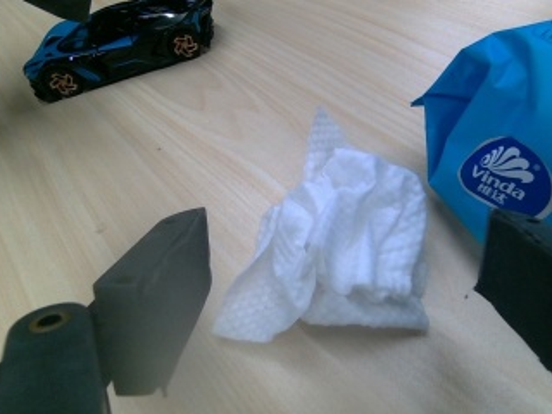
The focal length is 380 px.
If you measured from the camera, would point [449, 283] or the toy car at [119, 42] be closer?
point [449, 283]

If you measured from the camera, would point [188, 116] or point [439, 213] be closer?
point [439, 213]

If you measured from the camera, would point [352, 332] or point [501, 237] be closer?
point [501, 237]

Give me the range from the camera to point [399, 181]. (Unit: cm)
14.0

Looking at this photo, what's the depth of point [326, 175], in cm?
14.2

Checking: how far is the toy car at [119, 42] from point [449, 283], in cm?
25.9

